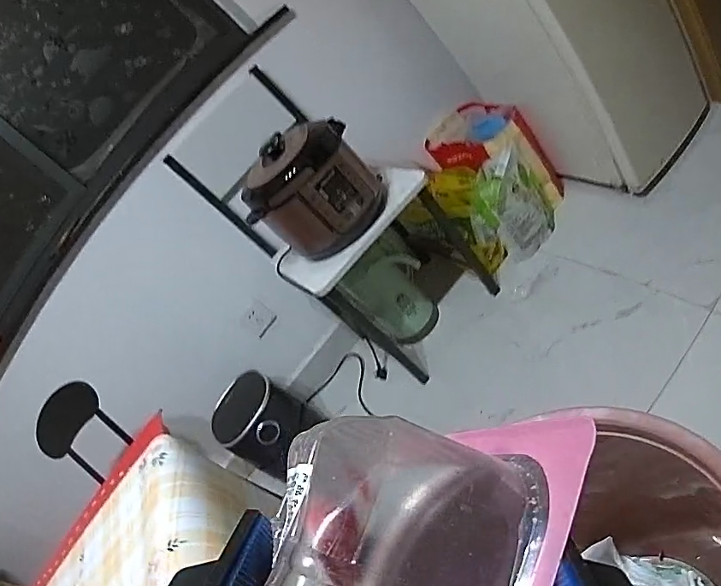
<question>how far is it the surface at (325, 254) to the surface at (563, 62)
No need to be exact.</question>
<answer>approx 0.7m</answer>
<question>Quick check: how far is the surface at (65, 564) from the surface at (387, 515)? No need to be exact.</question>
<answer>Estimated: 0.7m.</answer>
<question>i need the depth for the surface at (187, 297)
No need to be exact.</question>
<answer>1.5m from the camera.</answer>
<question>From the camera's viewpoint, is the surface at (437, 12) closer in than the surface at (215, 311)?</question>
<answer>Yes</answer>
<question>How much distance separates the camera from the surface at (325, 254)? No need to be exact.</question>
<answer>I'd say 1.2m.</answer>
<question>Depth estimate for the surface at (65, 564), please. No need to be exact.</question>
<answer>0.6m.</answer>
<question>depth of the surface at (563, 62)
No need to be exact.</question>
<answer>Around 1.1m.</answer>
